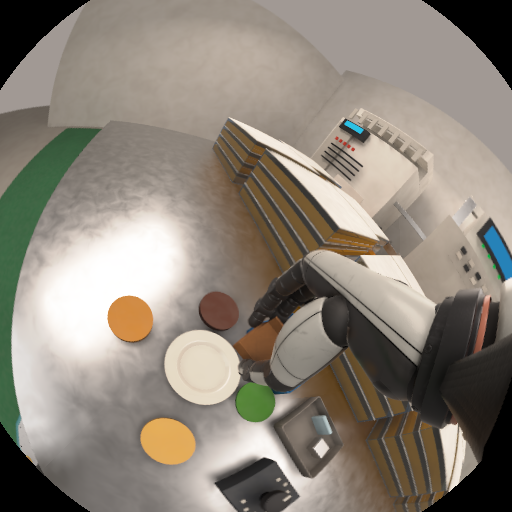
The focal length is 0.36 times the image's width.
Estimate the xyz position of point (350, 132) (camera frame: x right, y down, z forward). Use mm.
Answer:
(1242, -1623, 1811)

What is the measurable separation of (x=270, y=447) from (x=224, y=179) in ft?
3.91

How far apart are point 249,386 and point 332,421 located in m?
0.29

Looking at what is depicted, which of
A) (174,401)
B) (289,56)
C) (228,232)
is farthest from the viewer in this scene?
(289,56)

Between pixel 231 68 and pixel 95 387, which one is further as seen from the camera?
pixel 231 68

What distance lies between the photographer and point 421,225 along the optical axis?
2281mm

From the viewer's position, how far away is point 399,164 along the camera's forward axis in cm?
146.7

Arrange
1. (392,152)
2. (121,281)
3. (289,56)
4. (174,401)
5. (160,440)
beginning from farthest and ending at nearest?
(289,56), (392,152), (121,281), (174,401), (160,440)

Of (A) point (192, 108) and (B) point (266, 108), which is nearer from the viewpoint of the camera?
(A) point (192, 108)

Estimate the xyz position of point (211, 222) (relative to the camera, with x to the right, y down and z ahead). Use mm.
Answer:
(-173, -131, 695)

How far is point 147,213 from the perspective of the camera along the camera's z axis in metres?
0.55

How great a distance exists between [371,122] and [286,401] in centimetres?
278.5

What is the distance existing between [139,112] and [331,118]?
4426mm

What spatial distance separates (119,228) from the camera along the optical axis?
448 mm

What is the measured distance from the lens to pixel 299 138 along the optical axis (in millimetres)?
4333

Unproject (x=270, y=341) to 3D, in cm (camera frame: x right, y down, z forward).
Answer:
(1.6, 9.5, 19.0)

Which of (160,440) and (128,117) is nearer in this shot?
(160,440)

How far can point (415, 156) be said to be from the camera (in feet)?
4.11

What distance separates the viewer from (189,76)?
213.8 cm

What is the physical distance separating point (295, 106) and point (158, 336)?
5.16 meters

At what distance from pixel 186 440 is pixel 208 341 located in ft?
0.80

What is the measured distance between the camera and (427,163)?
1.29 m

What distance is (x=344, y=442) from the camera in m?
0.33
